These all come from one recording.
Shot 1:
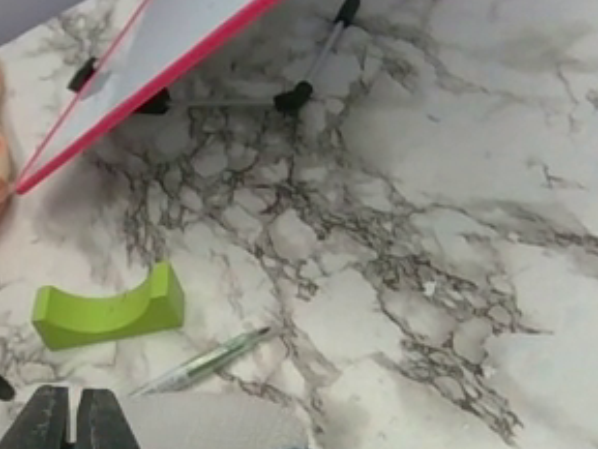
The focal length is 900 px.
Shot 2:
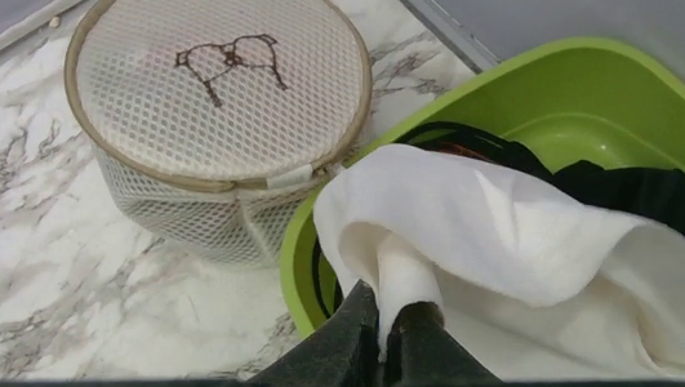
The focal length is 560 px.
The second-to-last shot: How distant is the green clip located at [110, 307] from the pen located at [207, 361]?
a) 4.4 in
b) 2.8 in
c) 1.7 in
b)

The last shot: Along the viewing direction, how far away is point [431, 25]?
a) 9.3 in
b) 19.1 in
b)

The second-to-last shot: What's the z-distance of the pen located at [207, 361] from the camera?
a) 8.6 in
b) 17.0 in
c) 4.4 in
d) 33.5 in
b)

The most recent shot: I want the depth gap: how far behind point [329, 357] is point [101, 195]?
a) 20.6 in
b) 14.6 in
b)

